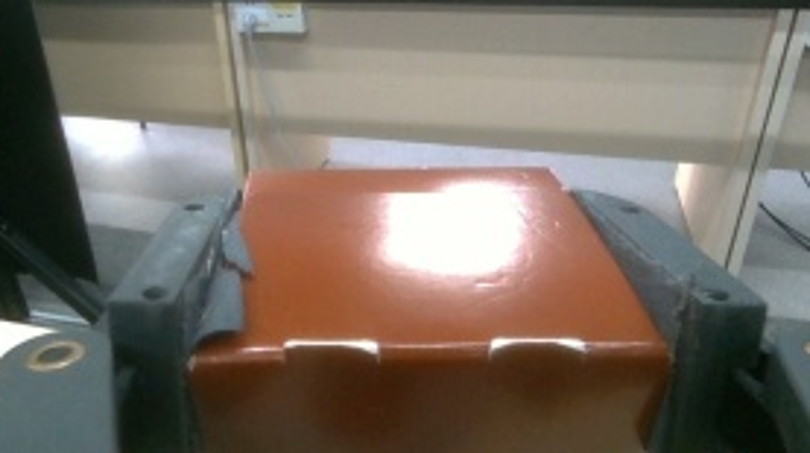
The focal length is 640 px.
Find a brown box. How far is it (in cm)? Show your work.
Position in the image: (428, 393)
Endpoints: (197, 355), (668, 355)
Span in pixels = 668 - 197 = 471 px
True span ≈ 5.7 cm
Depth = focal length × true span / span in pixels = 640 × 5.7 / 471 = 7.7 cm
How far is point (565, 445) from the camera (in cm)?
8.2
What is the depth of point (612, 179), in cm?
201.1
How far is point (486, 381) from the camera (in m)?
0.077
